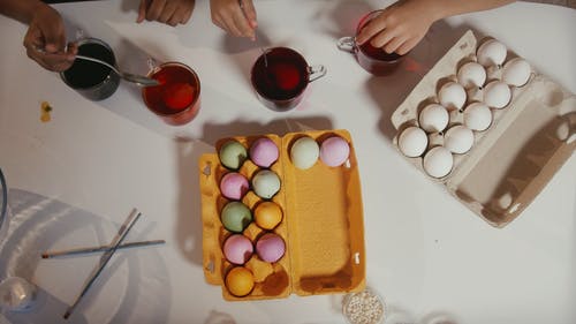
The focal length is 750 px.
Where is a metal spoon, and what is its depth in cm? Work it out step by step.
Location: (123, 74)
Opposite edges: (76, 55), (158, 84)
Apparent span = √((158 − 76)² + (84 − 55)²) = 87 px
Actual span ≈ 12.5 cm
Depth = focal length × actual span / apparent span = 750 × 12.5 / 87 = 107.8 cm
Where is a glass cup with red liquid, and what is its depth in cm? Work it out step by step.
Location: (282, 77)
Opposite edges: (254, 88), (321, 65)
Apparent span = √((321 − 254)² + (88 − 65)²) = 71 px
Actual span ≈ 10.6 cm
Depth = focal length × actual span / apparent span = 750 × 10.6 / 71 = 112.0 cm
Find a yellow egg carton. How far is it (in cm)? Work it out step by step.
Location: (300, 227)
Opposite edges: (202, 195), (363, 246)
Apparent span = √((363 − 202)² + (246 − 195)²) = 169 px
Actual span ≈ 24.8 cm
Depth = focal length × actual span / apparent span = 750 × 24.8 / 169 = 110.1 cm
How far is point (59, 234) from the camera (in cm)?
113.5
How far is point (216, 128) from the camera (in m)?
1.153
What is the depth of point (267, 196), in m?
1.081
